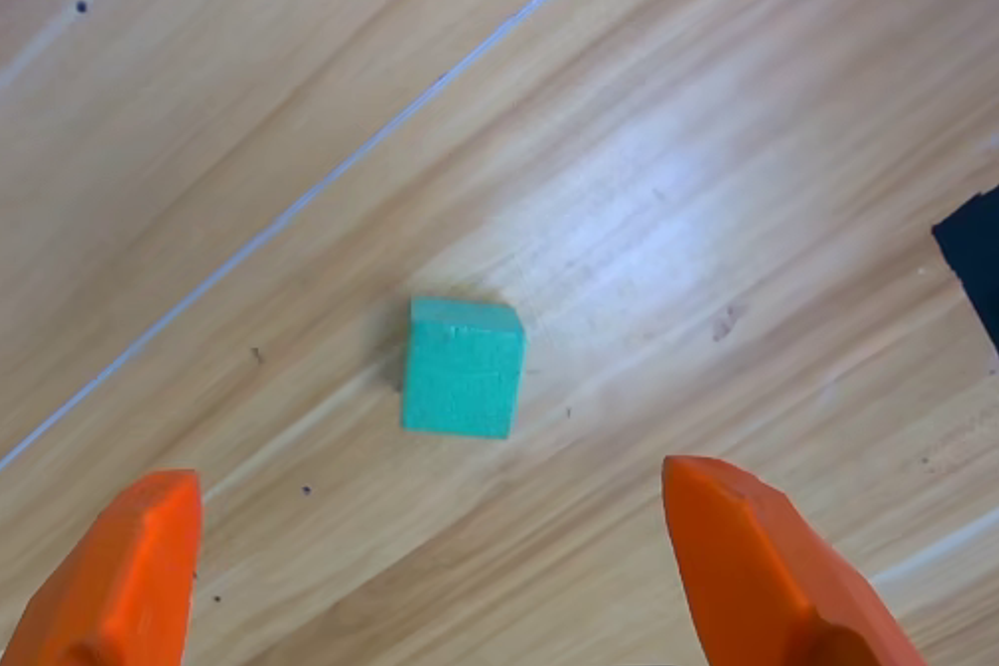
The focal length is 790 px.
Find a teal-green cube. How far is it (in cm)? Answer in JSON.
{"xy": [463, 364], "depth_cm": 27.5}
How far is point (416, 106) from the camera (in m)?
0.280
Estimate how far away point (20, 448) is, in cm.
33.6
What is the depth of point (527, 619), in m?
0.364
